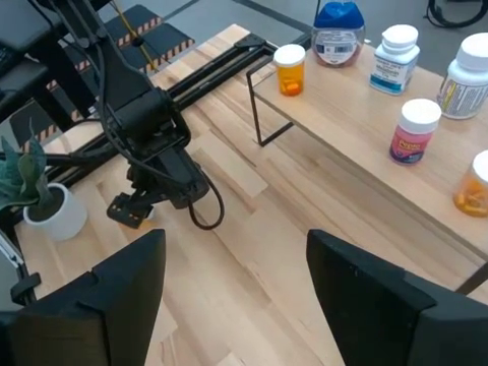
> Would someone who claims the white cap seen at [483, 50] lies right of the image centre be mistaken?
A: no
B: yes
A
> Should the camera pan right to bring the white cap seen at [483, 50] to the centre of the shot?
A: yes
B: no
A
